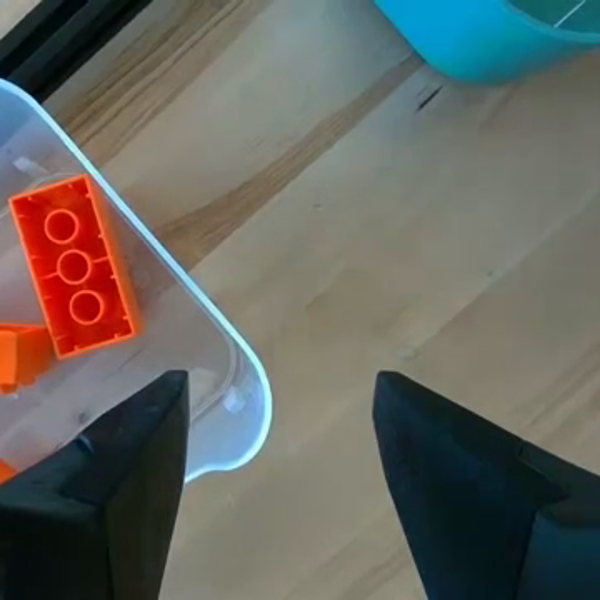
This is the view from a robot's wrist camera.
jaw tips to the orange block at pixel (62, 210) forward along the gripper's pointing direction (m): 0.108
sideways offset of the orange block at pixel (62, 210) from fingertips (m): left: 0.079
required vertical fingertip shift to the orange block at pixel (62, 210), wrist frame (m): up: 0.019
